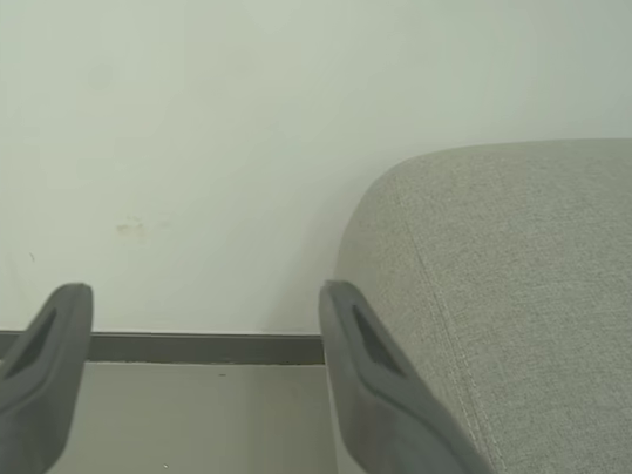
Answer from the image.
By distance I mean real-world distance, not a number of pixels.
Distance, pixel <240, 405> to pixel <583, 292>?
46.3 centimeters
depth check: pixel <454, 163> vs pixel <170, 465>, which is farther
pixel <170, 465>
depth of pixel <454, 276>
37.1 centimeters
